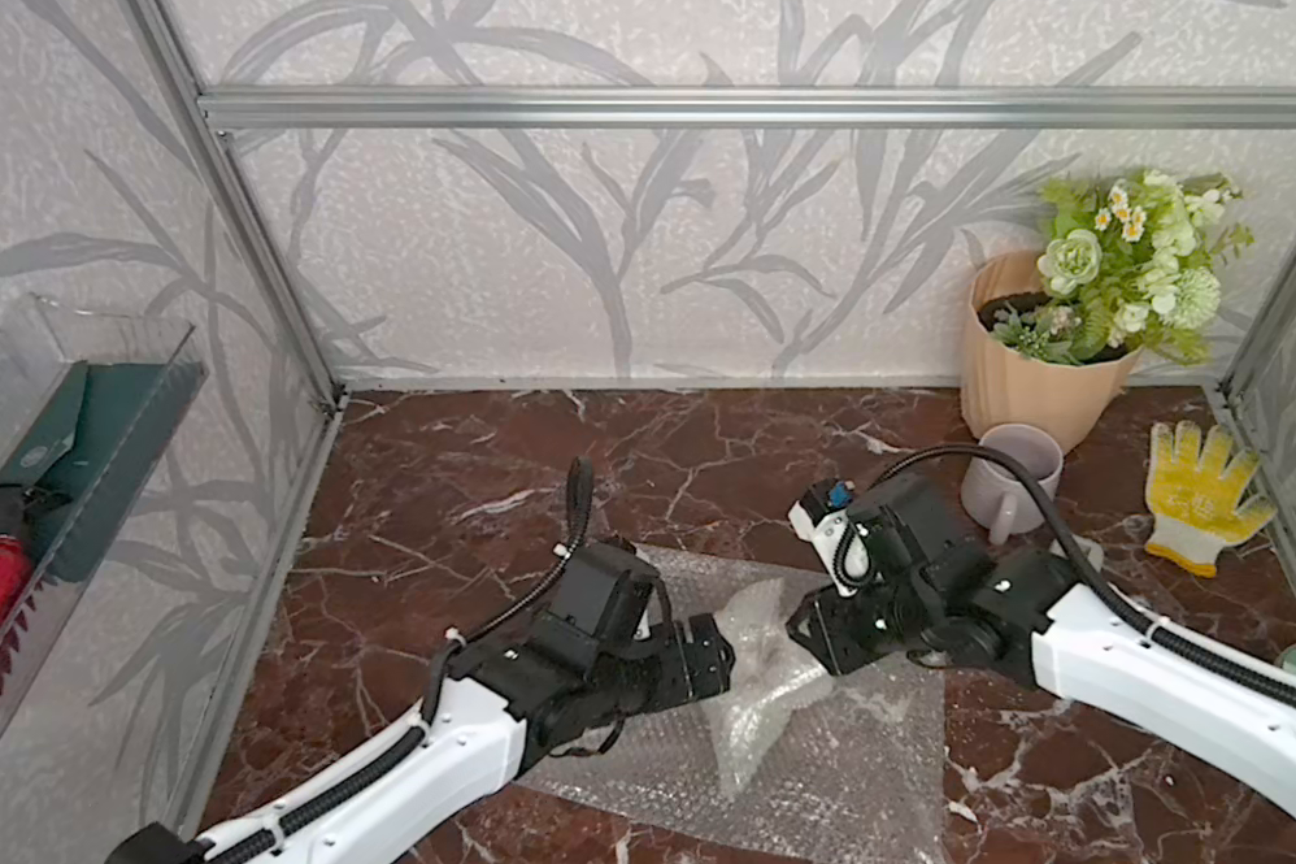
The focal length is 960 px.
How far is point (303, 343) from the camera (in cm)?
118.5
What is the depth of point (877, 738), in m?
0.93
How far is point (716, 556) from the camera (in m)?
1.05
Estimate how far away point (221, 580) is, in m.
1.04
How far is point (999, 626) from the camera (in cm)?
59.1
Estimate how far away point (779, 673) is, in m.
0.87
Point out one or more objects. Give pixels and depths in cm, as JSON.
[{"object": "pale pink mug", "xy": [995, 495], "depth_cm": 103.4}, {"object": "terracotta flower pot", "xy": [1003, 385], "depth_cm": 105.1}, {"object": "yellow work glove", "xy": [1194, 496], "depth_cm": 111.3}, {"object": "green garden trowel", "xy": [124, 420], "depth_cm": 69.8}]
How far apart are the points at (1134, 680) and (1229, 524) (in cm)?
65.1
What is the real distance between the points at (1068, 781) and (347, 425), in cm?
92.4
